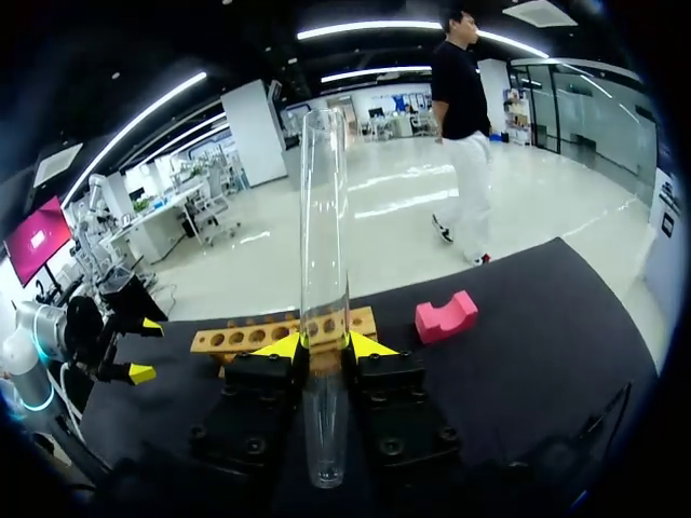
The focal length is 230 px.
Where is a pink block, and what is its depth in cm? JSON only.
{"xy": [435, 323], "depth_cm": 25.5}
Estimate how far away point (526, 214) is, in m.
1.70
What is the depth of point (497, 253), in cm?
141.8
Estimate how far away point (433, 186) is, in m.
2.70
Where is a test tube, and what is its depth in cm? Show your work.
Location: (325, 318)
Endpoints: (301, 298), (348, 298)
Apparent size = 348 − 301 = 47 px
Real size ≈ 2.1 cm
Distance = focal length × real size ÷ apparent size = 230 × 2.1 ÷ 47 = 10.3 cm
